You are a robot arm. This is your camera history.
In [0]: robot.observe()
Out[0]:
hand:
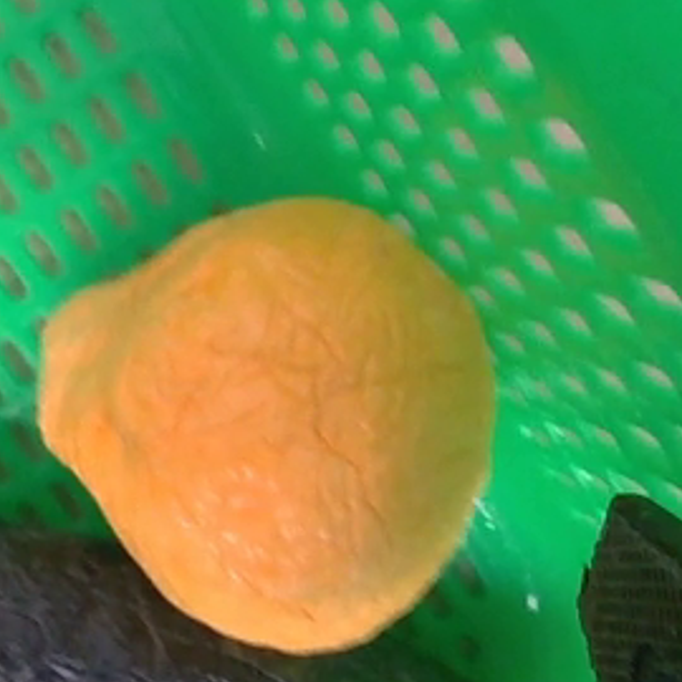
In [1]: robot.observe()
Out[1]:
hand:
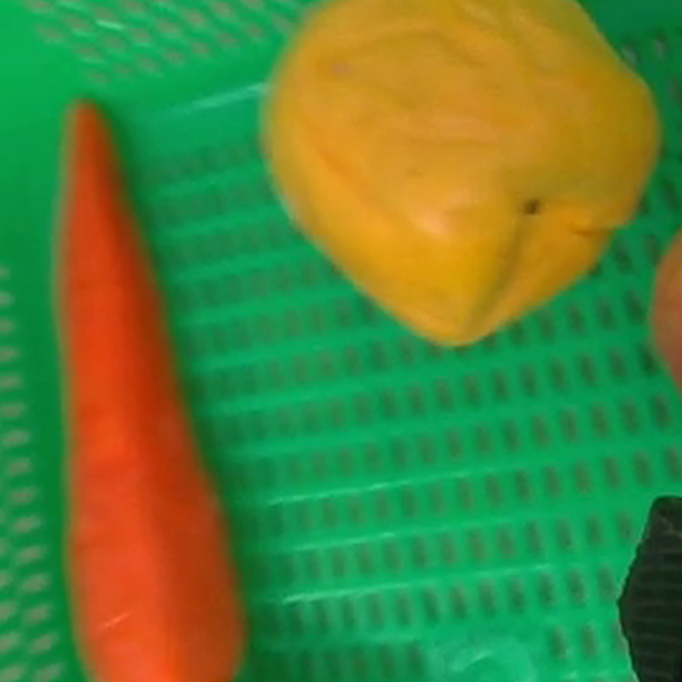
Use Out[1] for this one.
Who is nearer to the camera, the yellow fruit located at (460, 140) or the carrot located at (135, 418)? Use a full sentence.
Looking at the yellow fruit located at (460, 140) and the carrot located at (135, 418), what sits nearer the lens is the yellow fruit.
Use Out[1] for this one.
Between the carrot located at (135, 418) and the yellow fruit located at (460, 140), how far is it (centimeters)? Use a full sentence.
The actual distance between the yellow fruit located at (460, 140) and the carrot located at (135, 418) is close to 10.7 cm.
